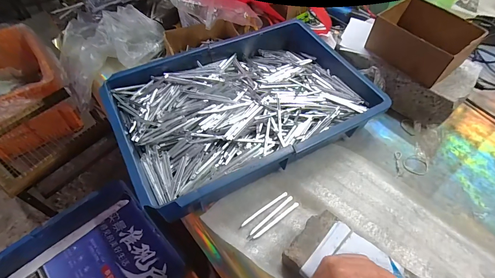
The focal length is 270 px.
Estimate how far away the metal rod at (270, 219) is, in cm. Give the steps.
Edge pixels: (250, 240), (297, 202)
Actual span ~ 9.2 cm
Apparent span = sqrt((297 - 250)**2 + (240 - 202)**2) = 60 px
Distance from the camera = focal length * actual span / apparent span = 270 * 9.2 / 60 = 41.4 cm
